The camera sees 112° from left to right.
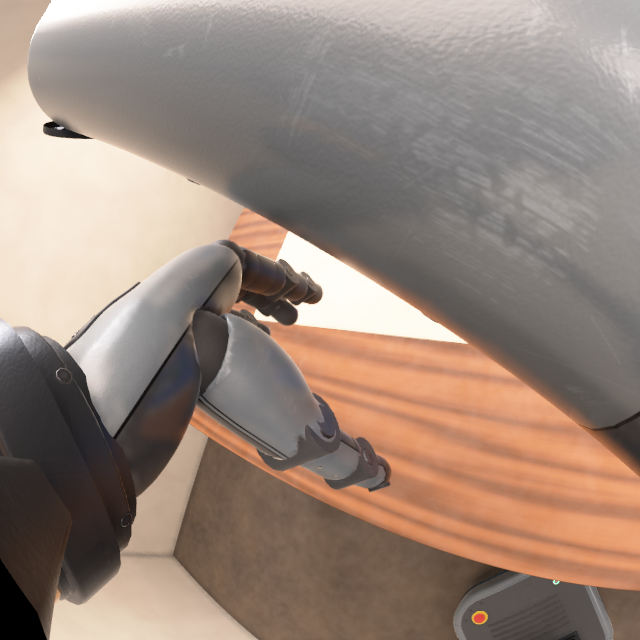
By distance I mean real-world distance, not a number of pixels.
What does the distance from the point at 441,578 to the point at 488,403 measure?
96.4cm

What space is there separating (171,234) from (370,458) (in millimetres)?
1764

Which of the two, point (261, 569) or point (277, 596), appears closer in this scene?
point (277, 596)

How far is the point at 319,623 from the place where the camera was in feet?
3.251

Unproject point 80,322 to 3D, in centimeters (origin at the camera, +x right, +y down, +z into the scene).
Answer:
(-113.1, 1.2, 125.6)

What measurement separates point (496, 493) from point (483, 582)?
709mm

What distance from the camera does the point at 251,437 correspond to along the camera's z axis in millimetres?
93

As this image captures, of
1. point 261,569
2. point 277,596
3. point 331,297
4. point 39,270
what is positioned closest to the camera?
point 331,297

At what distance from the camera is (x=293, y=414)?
9.5cm

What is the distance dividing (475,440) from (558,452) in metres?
0.120

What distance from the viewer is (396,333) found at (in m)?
0.533

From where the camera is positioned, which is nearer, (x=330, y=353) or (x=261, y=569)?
(x=330, y=353)

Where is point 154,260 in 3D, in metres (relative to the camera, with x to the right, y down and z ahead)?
(-0.865, -0.311, 1.539)

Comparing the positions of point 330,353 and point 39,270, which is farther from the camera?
point 39,270

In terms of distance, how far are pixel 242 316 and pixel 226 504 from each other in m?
1.764

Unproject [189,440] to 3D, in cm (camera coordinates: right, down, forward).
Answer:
(-78.1, 72.1, 175.9)

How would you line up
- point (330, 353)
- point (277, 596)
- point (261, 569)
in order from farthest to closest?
point (261, 569) → point (277, 596) → point (330, 353)

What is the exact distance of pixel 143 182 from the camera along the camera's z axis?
4.680 ft

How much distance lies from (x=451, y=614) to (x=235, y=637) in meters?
1.066

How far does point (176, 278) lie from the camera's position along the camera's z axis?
0.089 metres

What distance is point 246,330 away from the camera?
9.0 centimetres

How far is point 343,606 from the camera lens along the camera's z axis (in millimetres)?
988

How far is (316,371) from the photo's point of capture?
601mm
